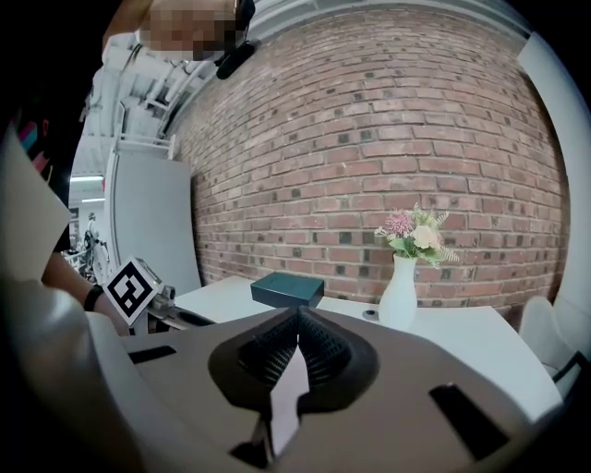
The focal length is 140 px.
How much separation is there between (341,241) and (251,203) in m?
0.460

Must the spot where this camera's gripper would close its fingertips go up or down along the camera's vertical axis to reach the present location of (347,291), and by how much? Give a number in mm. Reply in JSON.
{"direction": "down", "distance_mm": 155}

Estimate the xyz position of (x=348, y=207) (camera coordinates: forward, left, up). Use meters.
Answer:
(0.463, -0.176, 0.104)

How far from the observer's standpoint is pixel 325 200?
19.55 inches

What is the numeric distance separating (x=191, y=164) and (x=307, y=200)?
44.89 inches

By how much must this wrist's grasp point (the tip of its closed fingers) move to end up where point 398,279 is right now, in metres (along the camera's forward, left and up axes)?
(0.193, -0.260, -0.054)

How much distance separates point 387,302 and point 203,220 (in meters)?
1.141

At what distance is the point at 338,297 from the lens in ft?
1.698

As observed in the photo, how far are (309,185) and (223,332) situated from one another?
52.4 centimetres

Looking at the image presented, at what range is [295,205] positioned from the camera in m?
0.554

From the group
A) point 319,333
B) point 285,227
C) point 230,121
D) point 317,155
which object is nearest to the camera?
point 319,333

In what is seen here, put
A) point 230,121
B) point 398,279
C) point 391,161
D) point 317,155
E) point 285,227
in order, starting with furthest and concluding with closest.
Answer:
point 230,121, point 285,227, point 317,155, point 391,161, point 398,279

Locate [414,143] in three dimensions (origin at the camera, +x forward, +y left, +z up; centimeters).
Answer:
(33.0, -38.6, 31.2)

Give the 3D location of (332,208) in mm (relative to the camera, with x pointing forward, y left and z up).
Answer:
(488, -126, 105)

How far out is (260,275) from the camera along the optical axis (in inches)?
27.22

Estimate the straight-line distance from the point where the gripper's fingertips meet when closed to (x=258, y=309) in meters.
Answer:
0.434

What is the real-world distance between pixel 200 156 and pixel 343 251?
1.201m

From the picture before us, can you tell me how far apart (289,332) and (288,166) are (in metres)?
0.584

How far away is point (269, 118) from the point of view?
1.830ft

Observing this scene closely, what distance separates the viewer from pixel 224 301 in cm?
50.5

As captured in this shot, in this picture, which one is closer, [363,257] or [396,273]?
[396,273]

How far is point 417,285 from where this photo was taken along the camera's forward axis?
381 mm

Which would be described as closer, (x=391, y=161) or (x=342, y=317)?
(x=342, y=317)

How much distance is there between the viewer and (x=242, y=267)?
752 mm

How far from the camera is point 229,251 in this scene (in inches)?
31.13

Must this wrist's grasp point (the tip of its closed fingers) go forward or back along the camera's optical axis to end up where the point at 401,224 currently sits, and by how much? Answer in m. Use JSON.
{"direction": "forward", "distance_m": 0.152}

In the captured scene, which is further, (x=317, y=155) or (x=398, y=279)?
(x=317, y=155)
